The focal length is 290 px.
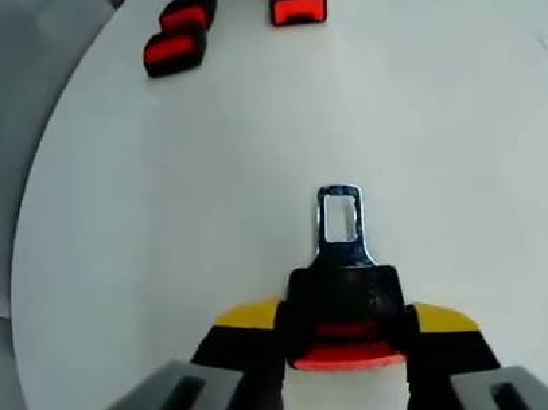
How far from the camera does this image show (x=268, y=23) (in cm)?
23.2

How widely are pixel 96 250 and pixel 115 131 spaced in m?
0.099

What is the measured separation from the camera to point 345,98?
0.598ft

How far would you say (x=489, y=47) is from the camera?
0.188 metres

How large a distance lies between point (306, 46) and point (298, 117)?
0.080 metres

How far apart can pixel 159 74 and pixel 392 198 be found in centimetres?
20.8

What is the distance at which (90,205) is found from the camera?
0.605 feet

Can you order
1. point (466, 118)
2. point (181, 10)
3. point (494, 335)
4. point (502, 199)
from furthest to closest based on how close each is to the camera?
1. point (181, 10)
2. point (466, 118)
3. point (502, 199)
4. point (494, 335)

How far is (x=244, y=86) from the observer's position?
0.201m

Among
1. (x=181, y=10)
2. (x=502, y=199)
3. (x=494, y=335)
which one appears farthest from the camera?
(x=181, y=10)

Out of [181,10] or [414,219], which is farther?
[181,10]

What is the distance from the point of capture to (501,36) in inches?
7.60

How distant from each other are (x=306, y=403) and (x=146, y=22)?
15.97 inches

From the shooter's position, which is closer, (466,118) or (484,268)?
(484,268)

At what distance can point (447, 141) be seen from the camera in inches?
6.20

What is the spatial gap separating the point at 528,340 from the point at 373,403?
9.8cm

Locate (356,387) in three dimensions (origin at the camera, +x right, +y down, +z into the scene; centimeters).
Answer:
(3.5, 9.2, 11.7)

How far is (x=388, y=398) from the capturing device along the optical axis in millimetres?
111

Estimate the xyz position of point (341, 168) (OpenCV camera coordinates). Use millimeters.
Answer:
(39, -21, 162)

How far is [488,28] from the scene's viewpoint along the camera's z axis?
0.200 meters

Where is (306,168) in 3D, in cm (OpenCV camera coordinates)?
(1.9, -2.1, 16.6)

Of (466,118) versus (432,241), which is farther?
(466,118)

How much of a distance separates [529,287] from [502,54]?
22.6 centimetres
